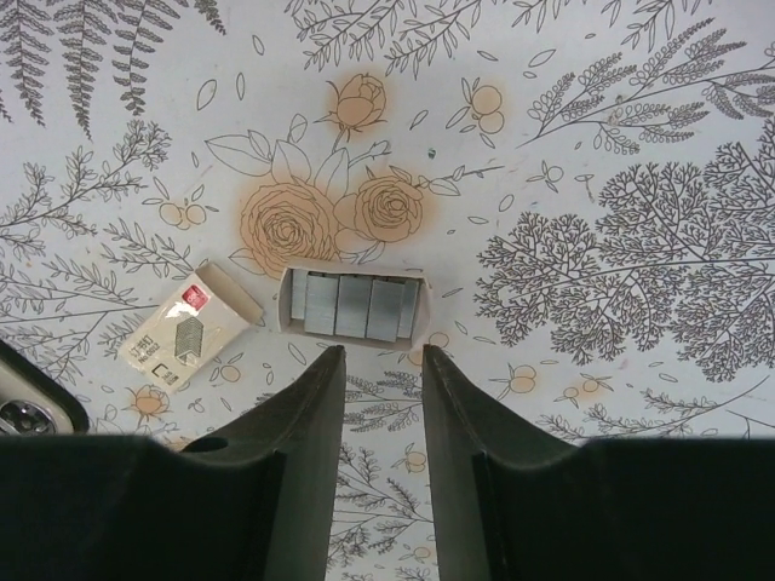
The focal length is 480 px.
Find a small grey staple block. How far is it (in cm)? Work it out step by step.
Pixel: (354, 287)
Edges: (338, 305), (368, 307)
Size in the image = sqrt((368 - 338)^2 + (307 - 305)^2) = 30 px
Physical size: about 1.2 cm
Distance = focal length * physical size / size in the image = 480 * 1.2 / 30 = 19.2 cm
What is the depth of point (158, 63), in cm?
16.7
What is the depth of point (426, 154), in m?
0.174
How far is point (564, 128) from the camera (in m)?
0.167
